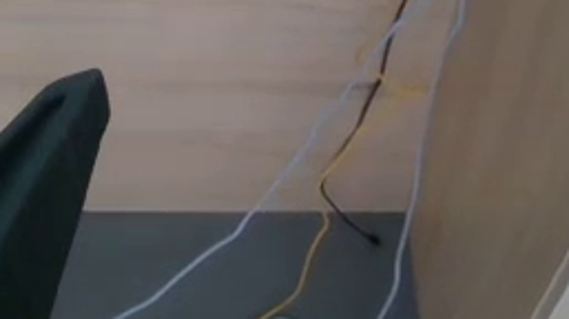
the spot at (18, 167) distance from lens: 0.108 metres
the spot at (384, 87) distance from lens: 1.159 metres
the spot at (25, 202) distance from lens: 0.102 metres
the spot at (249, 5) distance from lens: 1.046 metres
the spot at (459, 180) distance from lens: 1.025 metres
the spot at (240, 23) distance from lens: 1.067 metres
